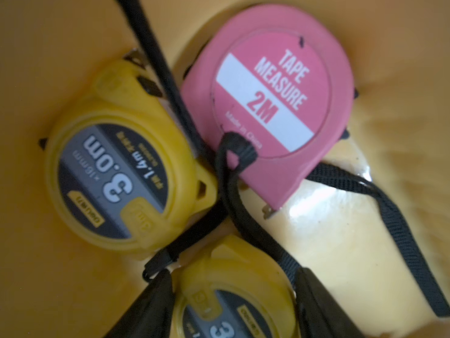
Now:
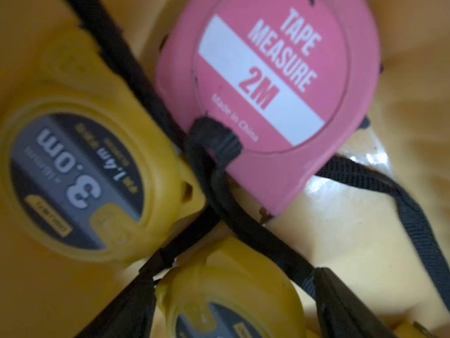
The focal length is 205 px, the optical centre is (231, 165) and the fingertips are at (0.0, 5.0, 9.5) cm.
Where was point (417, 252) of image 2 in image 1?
[399, 250]
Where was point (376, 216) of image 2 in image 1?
[361, 218]
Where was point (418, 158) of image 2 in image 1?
[393, 166]
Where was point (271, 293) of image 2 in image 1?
[269, 278]
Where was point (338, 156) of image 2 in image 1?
[326, 163]
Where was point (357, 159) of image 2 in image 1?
[343, 167]
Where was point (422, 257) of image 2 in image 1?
[403, 255]
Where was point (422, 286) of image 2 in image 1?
[405, 283]
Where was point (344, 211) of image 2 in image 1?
[333, 213]
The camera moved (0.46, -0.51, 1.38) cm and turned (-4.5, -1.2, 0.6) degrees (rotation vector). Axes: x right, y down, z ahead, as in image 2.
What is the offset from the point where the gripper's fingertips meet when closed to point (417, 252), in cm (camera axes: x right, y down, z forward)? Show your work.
Same point in image 1: (399, 250)
Lens distortion: small
Without the rotation = (399, 250) rotated by (4.5, 1.2, -0.6) degrees = (402, 231)
Parallax in y = 231 - 252 = -21 px
Pixels from centre = 231 - 165 = 66 px
Depth = (focal length · move down - pixels from centre · move ahead) / parallax = (205 · (-0.51) - 66 · 1.38) / (-21) = (-104.55 - 91.08) / (-21) = -195.63 / (-21) = 9.3 cm
Right of the camera ≈ 8.5 cm
Down from the camera ≈ 3.7 cm
Offset = (right, down, depth) - fingertips = (8.5, 3.7, 9.3) - (0.0, 5.0, 9.5) = (8.5, -1.3, -0.2) cm
Between the fingers? no
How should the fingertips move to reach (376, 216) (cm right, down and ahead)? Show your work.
Same point in image 1: (361, 218)
Lens distortion: small
Without the rotation = (361, 218) rotated by (4.5, 1.2, -0.6) degrees = (365, 200)
Parallax in y = 200 - 216 = -16 px
Pixels from centre = 200 - 165 = 35 px
Depth = (focal length · move down - pixels from centre · move ahead) / parallax = (205 · (-0.51) - 35 · 1.38) / (-16) = (-104.55 - 48.3) / (-16) = -152.85 / (-16) = 9.6 cm
Right of the camera ≈ 6.8 cm
Down from the camera ≈ 2.2 cm
Offset = (right, down, depth) - fingertips = (6.8, 2.2, 9.6) - (0.0, 5.0, 9.5) = (6.8, -2.8, 0.1) cm
Between the fingers? no
